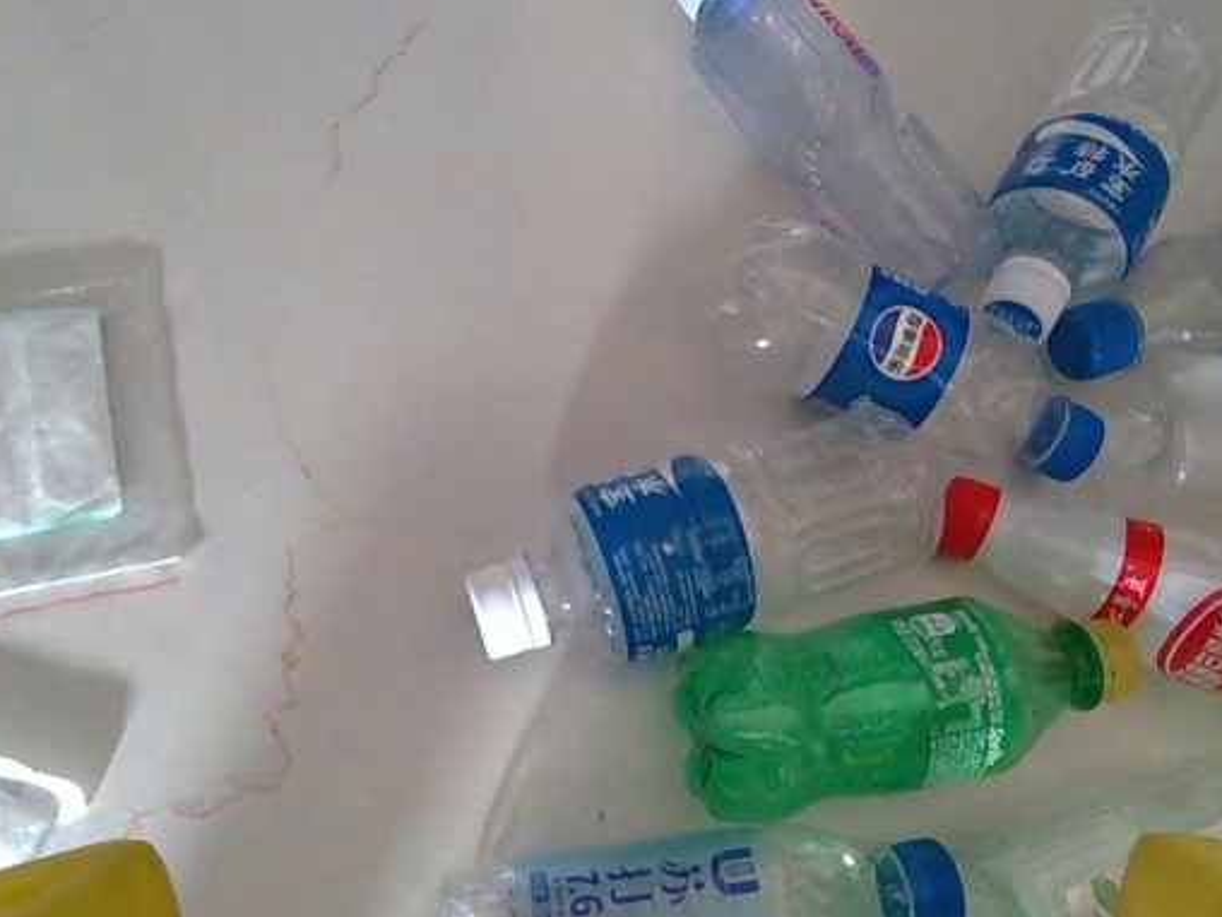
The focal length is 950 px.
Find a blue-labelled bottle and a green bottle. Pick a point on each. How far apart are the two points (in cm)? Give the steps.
Blue-labelled bottle: at (1078, 198), depth ≈ 35.8 cm
Green bottle: at (920, 694), depth ≈ 29.4 cm
Difference in the image plane ≈ 19.6 cm
Depth difference = 35.8 − 29.4 = 6.4 cm
Distance = √(difference in the image plane² + depth difference²) = √(19.6² + 6.4²) = 20.6 cm
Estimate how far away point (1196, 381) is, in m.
0.353
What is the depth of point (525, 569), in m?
0.308
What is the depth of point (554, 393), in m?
0.375
